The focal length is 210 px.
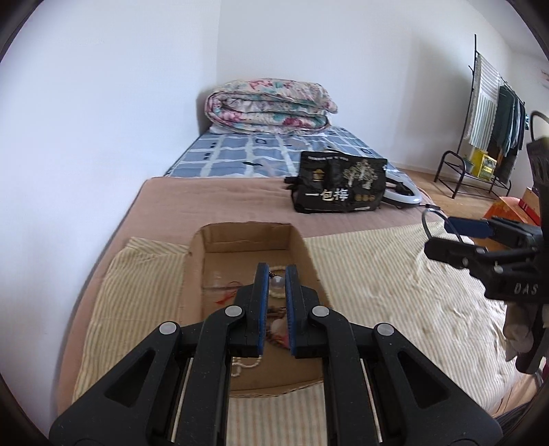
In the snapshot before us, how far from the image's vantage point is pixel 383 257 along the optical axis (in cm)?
38.7

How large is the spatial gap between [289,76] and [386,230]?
141.1 centimetres

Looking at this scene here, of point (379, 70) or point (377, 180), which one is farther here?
point (379, 70)

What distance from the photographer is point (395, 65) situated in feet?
4.108

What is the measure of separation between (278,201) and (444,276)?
447 mm

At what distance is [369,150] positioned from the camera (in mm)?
1094

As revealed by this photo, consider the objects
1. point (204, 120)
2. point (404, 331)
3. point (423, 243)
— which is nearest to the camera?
point (404, 331)

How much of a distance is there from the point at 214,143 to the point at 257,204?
0.617 meters

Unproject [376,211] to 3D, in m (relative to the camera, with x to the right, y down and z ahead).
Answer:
(0.276, -0.012, 0.534)

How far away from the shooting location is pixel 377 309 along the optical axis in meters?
0.291

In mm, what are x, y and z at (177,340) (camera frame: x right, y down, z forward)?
(-35, 45, 61)

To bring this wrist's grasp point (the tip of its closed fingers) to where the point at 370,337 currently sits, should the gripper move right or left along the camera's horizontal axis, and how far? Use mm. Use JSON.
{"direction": "right", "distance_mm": 37}

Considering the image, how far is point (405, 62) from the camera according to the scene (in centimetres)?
122.4

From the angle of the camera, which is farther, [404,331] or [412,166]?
[412,166]

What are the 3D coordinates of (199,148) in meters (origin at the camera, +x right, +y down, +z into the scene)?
(-0.349, -0.311, 0.898)

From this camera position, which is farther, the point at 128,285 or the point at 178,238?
the point at 178,238

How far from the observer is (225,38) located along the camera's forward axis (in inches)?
43.62

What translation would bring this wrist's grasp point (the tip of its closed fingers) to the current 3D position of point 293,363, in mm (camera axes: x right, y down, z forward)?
(24, 151, 90)

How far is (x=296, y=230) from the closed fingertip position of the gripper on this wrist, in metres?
0.220

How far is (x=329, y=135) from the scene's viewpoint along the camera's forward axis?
1259 mm

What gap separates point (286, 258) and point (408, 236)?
1.042 ft

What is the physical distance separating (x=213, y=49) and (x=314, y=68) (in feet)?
2.497

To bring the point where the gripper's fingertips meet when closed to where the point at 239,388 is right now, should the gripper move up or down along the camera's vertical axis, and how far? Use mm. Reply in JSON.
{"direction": "down", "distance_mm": 169}

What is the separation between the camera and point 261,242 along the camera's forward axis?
371mm

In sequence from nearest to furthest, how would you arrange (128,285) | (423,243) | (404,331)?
(404,331) → (128,285) → (423,243)

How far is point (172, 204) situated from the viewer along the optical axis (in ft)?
1.576

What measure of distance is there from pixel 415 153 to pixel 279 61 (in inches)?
61.52
